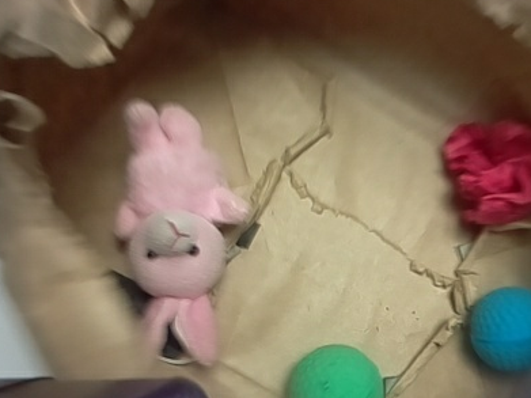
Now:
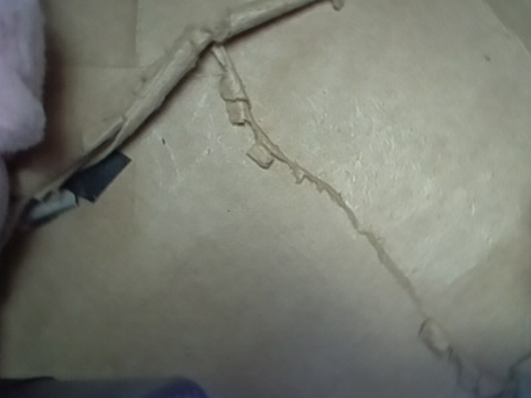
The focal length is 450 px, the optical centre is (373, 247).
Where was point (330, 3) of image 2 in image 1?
[326, 136]
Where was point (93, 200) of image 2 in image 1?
[247, 248]
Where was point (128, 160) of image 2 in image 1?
[260, 225]
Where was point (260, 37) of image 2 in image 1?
[301, 157]
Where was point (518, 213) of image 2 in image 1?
[434, 205]
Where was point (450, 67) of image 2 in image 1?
[385, 150]
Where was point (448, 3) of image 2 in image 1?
[376, 123]
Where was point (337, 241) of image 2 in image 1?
[361, 237]
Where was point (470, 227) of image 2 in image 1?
[416, 216]
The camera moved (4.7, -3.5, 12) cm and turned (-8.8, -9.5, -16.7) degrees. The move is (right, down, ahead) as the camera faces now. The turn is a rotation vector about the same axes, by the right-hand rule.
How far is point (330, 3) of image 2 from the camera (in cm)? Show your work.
In image 1: (326, 136)
Lens distortion: too large to triangulate
Estimated depth ≈ 10.7 cm
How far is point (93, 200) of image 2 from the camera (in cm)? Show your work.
In image 1: (247, 248)
Lens distortion: too large to triangulate
Estimated depth ≈ 10.0 cm
